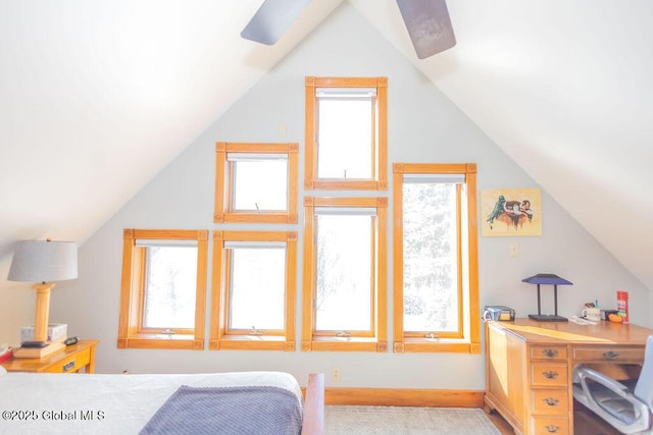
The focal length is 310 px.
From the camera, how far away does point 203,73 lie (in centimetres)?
222

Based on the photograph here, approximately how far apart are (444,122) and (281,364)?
2524mm

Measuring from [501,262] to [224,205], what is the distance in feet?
8.04

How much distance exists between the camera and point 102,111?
1852mm

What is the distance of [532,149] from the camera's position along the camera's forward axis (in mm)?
2412

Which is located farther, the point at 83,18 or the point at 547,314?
the point at 547,314

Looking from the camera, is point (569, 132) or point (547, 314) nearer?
point (569, 132)

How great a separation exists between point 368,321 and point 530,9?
2.42 metres

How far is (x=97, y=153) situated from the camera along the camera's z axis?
207cm

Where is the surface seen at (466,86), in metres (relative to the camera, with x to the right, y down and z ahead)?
(1.10, -1.03, 2.45)

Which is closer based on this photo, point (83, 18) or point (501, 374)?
point (83, 18)

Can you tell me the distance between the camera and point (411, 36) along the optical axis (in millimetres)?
1699

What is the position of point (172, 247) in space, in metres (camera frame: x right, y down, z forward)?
(-1.35, 0.26, 2.75)

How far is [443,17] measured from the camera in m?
1.53

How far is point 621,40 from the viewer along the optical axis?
138 centimetres

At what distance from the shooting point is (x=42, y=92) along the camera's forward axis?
1.48 metres

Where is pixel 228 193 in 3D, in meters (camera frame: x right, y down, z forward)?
(-0.89, -0.22, 2.83)

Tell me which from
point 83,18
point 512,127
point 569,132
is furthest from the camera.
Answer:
point 512,127

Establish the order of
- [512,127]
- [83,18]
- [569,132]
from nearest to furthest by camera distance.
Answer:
[83,18] < [569,132] < [512,127]

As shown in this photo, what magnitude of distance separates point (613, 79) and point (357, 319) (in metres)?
2.33

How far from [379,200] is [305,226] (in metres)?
0.68

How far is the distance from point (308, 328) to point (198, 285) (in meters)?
1.02

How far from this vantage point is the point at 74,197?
2195 mm
